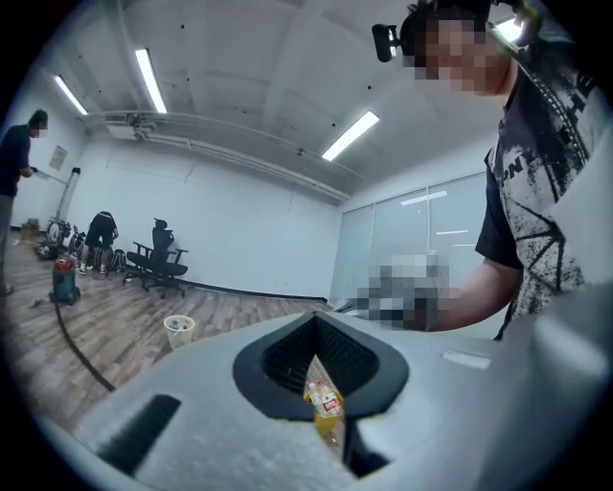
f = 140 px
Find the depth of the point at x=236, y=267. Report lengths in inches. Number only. 111.5
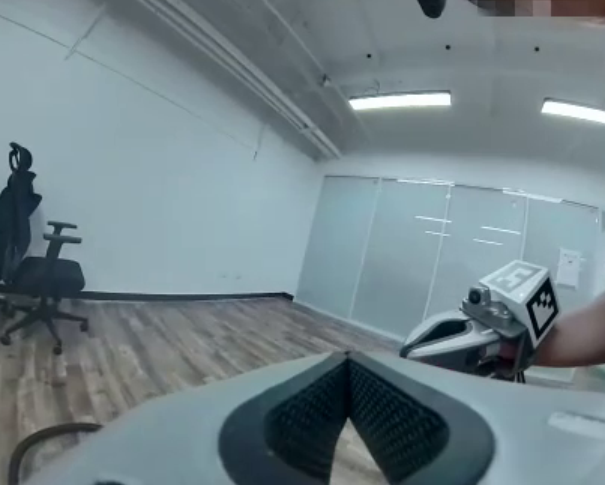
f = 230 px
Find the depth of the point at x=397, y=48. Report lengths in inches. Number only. 85.8
